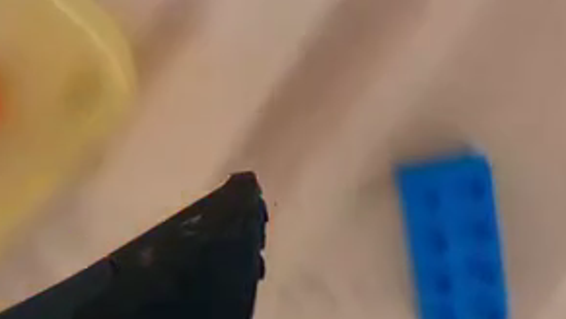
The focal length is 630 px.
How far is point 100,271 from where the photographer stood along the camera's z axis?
77mm

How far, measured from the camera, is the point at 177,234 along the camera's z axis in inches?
3.34

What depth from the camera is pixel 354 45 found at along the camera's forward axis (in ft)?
0.745

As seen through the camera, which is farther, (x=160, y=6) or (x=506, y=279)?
(x=506, y=279)

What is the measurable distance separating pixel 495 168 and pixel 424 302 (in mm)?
59

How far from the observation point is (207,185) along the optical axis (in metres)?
0.239

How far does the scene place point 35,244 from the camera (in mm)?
243

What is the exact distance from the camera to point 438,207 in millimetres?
220

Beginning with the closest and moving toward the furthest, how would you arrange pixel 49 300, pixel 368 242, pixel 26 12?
1. pixel 49 300
2. pixel 26 12
3. pixel 368 242

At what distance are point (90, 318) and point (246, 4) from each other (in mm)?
171

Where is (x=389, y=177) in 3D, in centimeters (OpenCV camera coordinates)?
(4.1, 0.7, 24.0)

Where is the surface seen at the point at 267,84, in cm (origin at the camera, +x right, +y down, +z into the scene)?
(-0.5, -2.7, 23.0)

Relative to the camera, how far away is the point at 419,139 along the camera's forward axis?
23.7 centimetres

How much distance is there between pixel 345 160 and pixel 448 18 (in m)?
0.066

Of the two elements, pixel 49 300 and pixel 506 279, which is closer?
pixel 49 300

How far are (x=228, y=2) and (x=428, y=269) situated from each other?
118mm

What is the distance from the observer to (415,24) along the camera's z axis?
0.740ft

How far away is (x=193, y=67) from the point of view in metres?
0.228

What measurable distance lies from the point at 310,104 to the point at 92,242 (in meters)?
0.093

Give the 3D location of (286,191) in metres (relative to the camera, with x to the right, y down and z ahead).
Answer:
(0.002, 0.012, 0.241)

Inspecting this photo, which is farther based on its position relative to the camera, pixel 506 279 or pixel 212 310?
pixel 506 279

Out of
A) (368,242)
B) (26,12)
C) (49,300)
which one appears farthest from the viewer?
(368,242)
